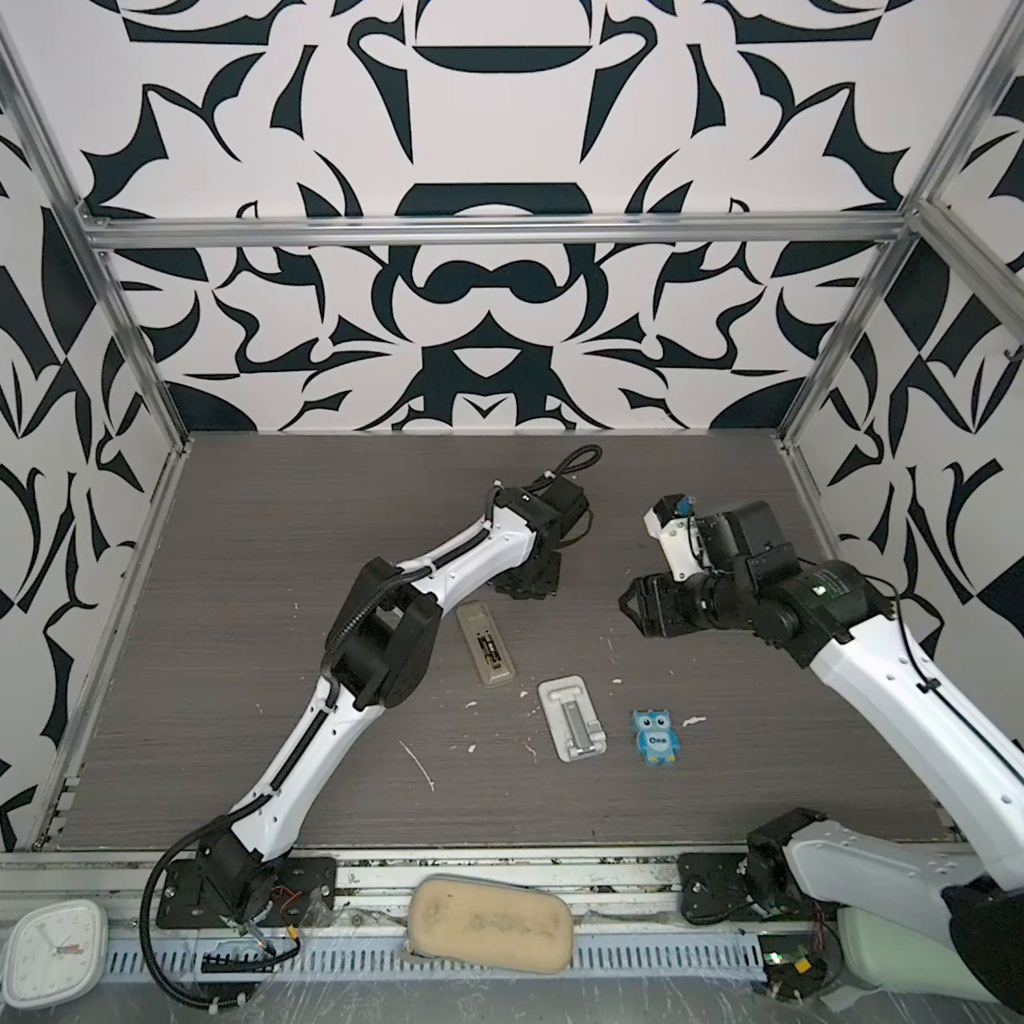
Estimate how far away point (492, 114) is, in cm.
85.0
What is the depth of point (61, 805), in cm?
83.3
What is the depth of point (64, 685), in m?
0.928
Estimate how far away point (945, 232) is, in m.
0.854
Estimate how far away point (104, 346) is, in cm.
105.0
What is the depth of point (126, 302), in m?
1.046
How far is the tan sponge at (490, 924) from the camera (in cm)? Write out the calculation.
Opposite edges: (406, 913), (573, 934)
Physical size ≈ 18.0 cm
Size in the image = √((573 − 406)² + (934 − 913)²) = 168 px
Focal length ≈ 650 px
Depth = focal length × physical size ÷ size in the image = 650 × 18.0 ÷ 168 = 69.6 cm
